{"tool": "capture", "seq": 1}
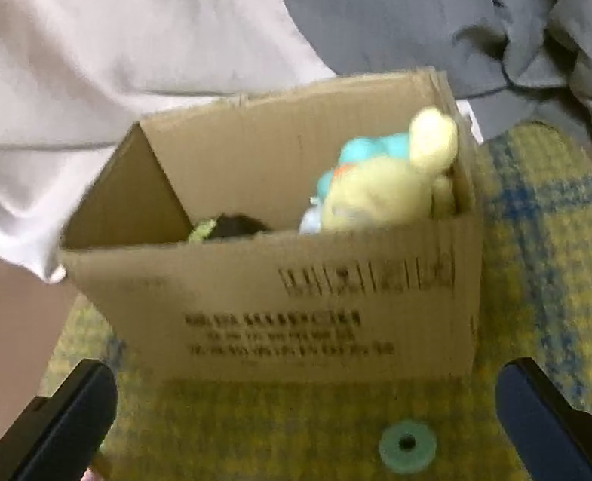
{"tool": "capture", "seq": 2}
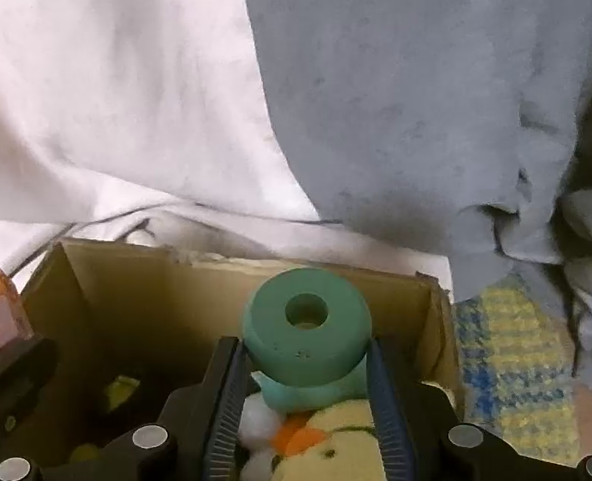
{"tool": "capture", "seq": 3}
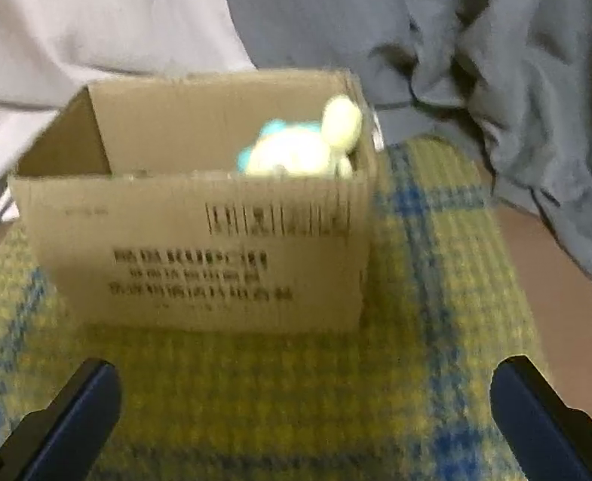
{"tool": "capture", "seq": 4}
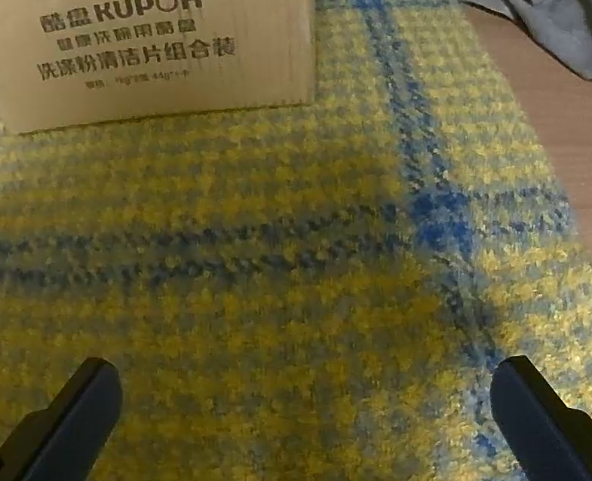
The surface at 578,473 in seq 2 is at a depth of 6.3 centimetres.
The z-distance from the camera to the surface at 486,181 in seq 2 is 27.9 centimetres.
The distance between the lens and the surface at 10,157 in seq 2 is 32.7 centimetres.
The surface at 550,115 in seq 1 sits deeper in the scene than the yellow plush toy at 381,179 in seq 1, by 22.5 centimetres.
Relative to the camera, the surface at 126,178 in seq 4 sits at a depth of 27.3 centimetres.
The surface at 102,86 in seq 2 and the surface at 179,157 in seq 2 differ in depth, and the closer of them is the surface at 102,86 in seq 2.
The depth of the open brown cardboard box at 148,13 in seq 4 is 23.4 centimetres.
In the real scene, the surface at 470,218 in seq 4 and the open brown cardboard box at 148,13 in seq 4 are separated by 21.4 centimetres, point to point.
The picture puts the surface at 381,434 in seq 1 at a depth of 27.6 centimetres.
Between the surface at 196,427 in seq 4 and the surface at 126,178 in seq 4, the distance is 15.9 centimetres.
